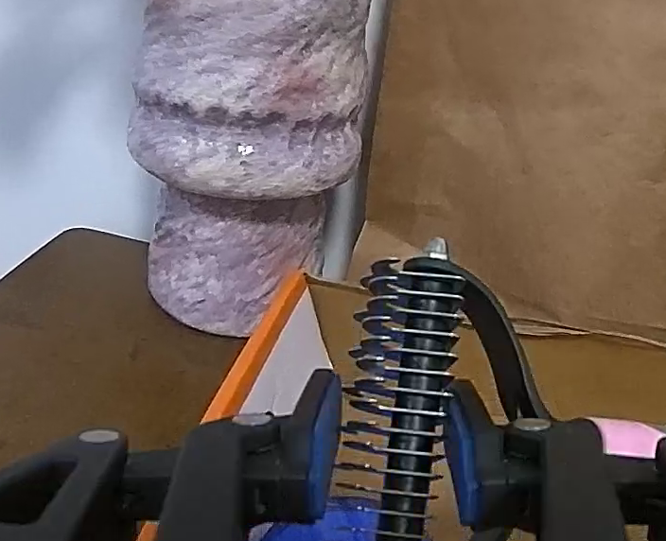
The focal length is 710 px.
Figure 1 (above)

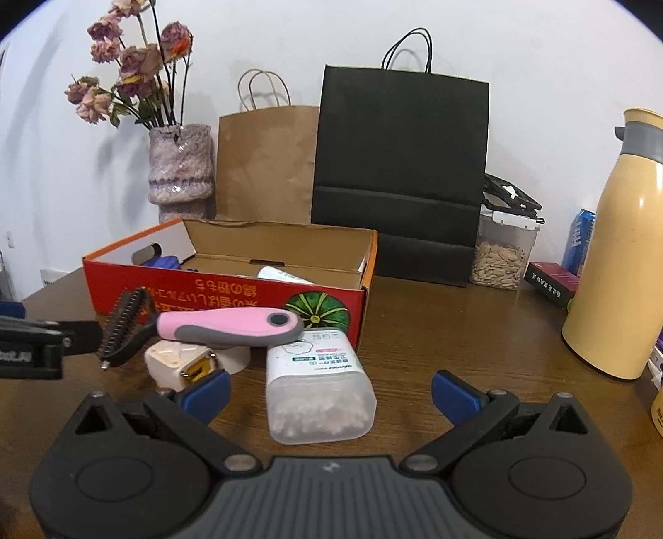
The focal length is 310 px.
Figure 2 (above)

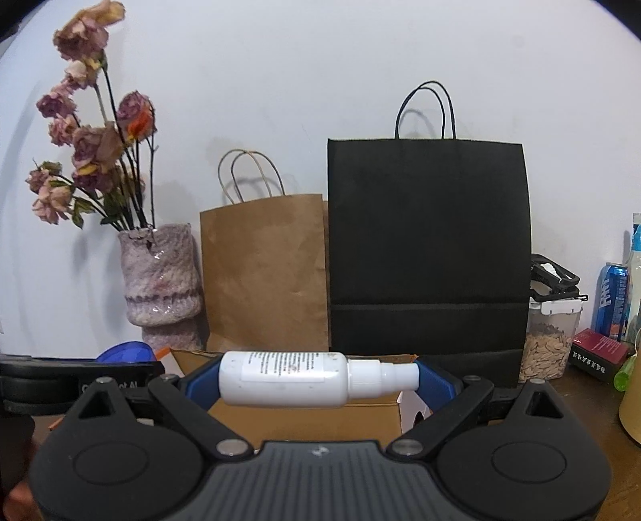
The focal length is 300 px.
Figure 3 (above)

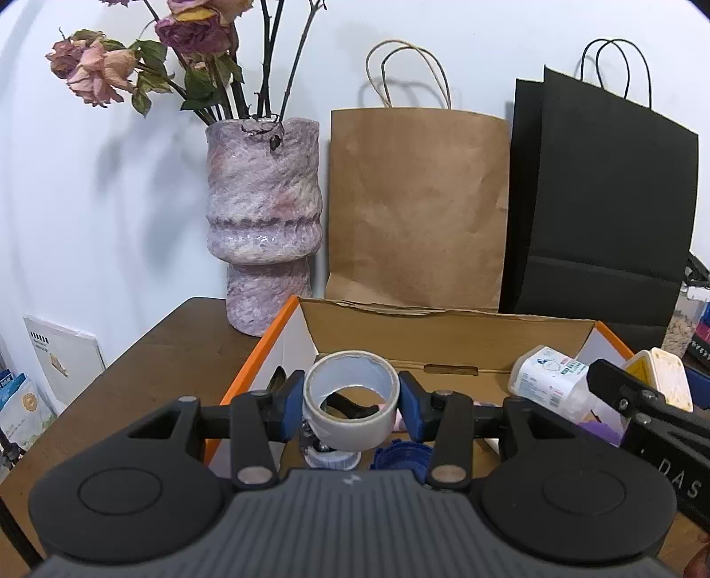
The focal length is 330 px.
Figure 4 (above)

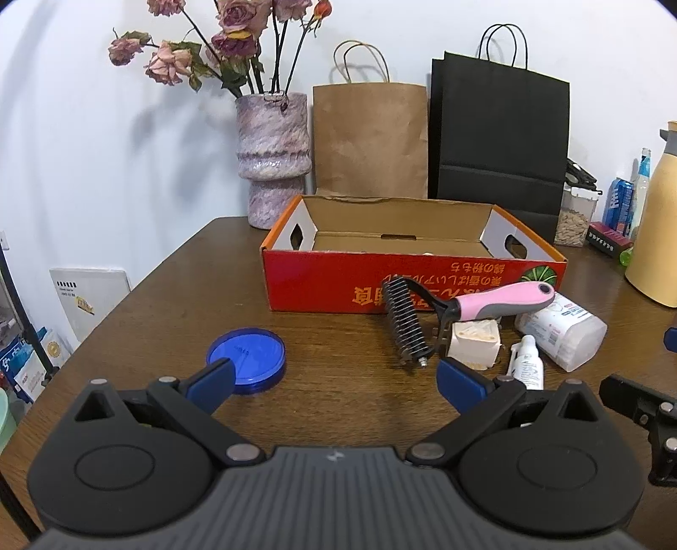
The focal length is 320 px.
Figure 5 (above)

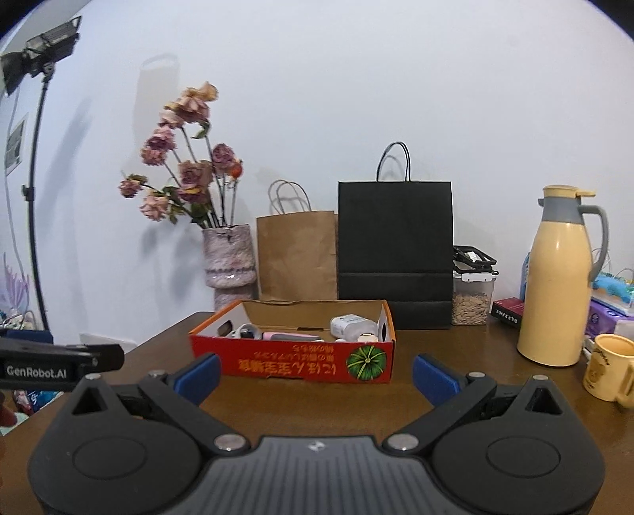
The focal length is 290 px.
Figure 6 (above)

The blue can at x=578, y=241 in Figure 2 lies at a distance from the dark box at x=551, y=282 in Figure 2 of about fourteen centimetres.
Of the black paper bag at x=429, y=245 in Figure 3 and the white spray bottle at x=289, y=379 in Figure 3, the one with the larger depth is the black paper bag.
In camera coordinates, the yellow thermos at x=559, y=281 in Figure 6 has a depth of thirty-six centimetres.
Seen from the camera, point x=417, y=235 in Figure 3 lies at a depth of thirty-two centimetres.
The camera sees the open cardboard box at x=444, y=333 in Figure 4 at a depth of thirty-one centimetres.
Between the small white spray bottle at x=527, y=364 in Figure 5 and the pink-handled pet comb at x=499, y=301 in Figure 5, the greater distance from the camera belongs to the pink-handled pet comb.
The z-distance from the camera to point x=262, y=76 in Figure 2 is forty-seven centimetres.
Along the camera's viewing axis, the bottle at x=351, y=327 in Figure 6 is fifty-five centimetres out.
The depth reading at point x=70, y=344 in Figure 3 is sixty-three centimetres.
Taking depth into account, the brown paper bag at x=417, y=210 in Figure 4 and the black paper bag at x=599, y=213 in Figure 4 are twenty centimetres apart.
